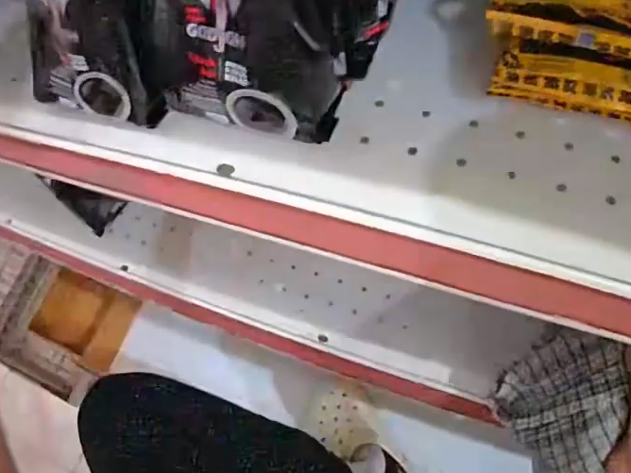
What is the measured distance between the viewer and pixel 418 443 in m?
0.84

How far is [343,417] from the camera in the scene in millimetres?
820

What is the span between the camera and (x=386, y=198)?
27.4 centimetres

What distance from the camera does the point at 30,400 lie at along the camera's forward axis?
1.12m

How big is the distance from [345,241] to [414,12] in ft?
0.49

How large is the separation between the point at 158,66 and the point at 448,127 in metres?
0.15

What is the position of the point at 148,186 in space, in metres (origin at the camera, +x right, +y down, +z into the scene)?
(-0.093, -0.028, 0.314)

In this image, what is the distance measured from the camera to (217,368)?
0.93 m

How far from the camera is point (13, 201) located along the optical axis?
0.66 metres

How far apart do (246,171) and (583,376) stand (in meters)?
0.29

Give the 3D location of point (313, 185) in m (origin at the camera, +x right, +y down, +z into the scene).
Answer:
(-0.001, -0.025, 0.283)

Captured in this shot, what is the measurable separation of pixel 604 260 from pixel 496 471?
68.3 centimetres

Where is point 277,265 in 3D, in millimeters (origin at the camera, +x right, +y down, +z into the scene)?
(-37, 28, 569)

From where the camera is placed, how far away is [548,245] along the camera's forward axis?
0.25m

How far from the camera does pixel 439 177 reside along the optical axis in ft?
0.89

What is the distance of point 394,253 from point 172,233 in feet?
1.28

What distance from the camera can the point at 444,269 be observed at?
10.47 inches
